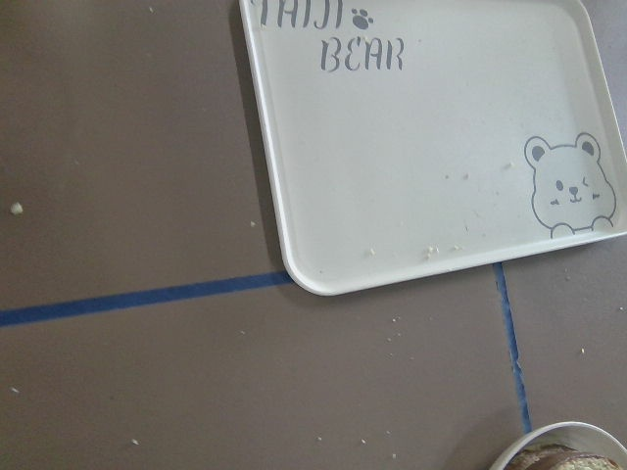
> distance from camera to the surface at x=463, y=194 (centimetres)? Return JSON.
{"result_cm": 40.0}
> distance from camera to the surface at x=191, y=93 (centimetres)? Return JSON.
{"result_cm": 33.0}
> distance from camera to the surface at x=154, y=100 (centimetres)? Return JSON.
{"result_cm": 32.0}
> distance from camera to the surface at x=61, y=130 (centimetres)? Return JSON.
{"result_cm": 29.6}
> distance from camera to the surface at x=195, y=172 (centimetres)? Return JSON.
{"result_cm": 32.2}
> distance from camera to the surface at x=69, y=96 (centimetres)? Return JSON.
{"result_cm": 30.1}
